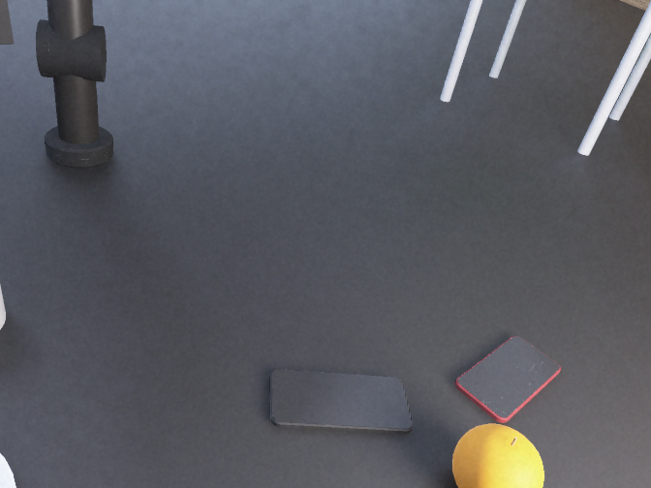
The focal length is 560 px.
Prompt: I'm checking: the phone near [508, 379] further than 200 centimeters from the camera?
Response: no

Prompt: What is the direct line distance between point [61, 115] and the phone near [508, 379] (centimetres)? Roughly is fine.
Response: 78 centimeters

Prompt: Depth of point [546, 358] minus depth of point [361, 422] (centimetres)? Roughly is fine.
Response: 14 centimeters

Prompt: What depth would a depth sensor at the camera report for point [209, 181] (centimetres)? Roughly is fine.
Response: 97 centimeters

Prompt: Between point [361, 422] and point [99, 77], what's the distance (centimetres)? Roughly is fine.
Response: 66 centimeters

Prompt: How big is the depth gap between point [462, 377] and point [513, 442] (centimetres)? Roughly is fine.
Response: 16 centimeters

